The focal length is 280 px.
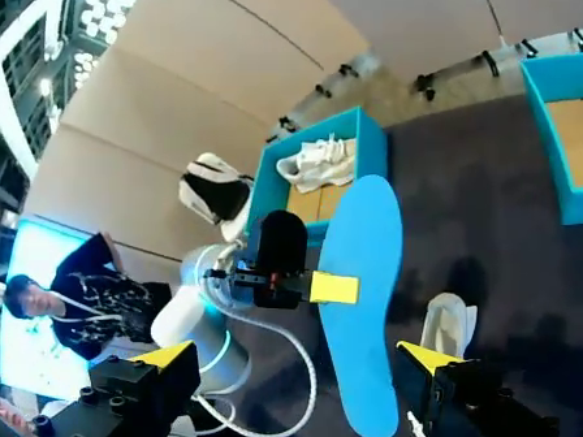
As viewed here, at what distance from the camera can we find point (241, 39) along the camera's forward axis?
6.058ft

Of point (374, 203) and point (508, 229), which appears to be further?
point (508, 229)

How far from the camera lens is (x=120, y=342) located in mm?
1528

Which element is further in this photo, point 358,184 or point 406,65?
point 406,65

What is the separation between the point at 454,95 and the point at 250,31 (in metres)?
1.564

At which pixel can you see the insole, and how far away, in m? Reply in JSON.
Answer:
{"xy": [365, 304], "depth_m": 0.208}

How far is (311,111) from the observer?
2464 millimetres

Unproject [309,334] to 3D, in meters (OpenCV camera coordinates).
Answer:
(0.045, 0.301, 0.666)

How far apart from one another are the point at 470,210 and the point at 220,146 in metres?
2.116

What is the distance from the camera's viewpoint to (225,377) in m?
0.376

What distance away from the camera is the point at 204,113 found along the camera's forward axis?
2160mm

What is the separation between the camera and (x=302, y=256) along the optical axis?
0.327m

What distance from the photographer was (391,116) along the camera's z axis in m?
1.730

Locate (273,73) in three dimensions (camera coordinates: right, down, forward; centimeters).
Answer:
(-15.8, -128.4, 217.8)

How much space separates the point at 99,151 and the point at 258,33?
1.481 m

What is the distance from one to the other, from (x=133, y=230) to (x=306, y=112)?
1852mm

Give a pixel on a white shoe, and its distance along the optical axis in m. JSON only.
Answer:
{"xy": [322, 163], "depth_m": 0.716}

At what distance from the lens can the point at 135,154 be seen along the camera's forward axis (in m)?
1.745

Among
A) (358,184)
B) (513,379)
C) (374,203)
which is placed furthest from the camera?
(513,379)
